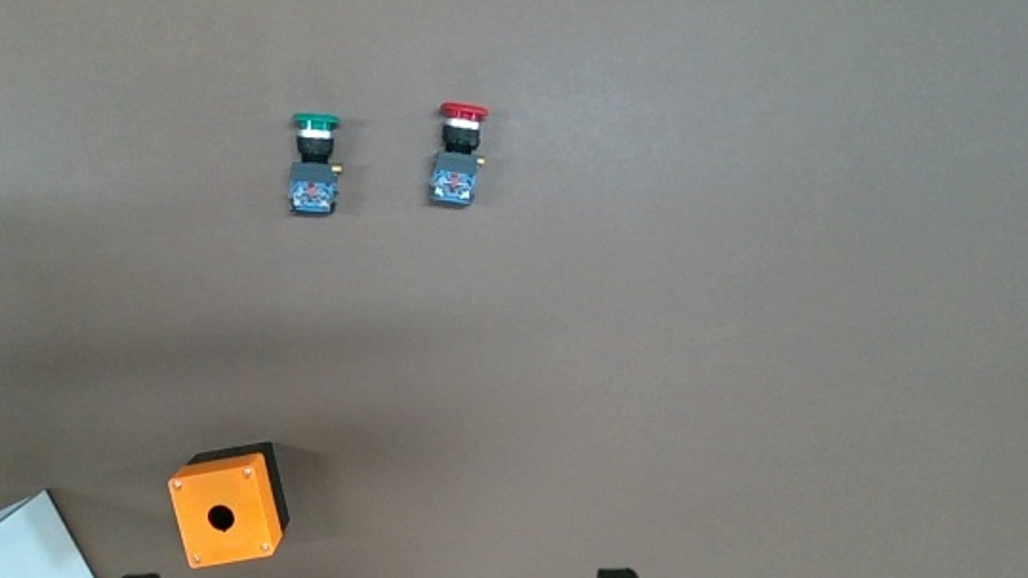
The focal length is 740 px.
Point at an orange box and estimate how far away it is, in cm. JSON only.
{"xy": [227, 498], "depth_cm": 59.1}
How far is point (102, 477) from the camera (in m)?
0.657
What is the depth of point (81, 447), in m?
0.653
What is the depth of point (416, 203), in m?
0.614
